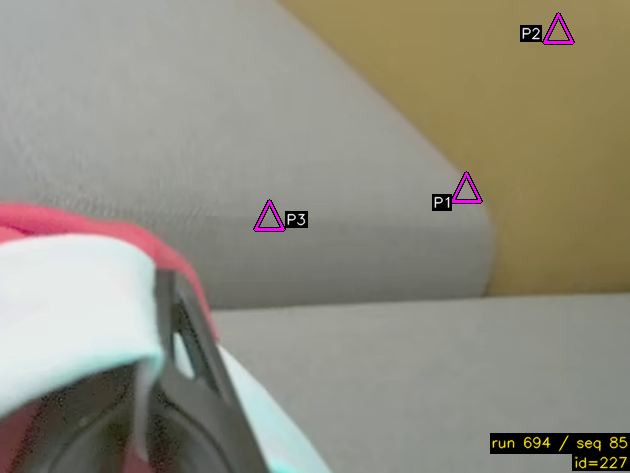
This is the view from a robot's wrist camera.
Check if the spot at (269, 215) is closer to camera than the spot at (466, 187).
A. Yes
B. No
A
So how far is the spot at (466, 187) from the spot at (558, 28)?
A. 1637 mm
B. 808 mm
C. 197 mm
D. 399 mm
C
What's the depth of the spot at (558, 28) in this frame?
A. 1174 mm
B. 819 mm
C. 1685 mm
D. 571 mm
B
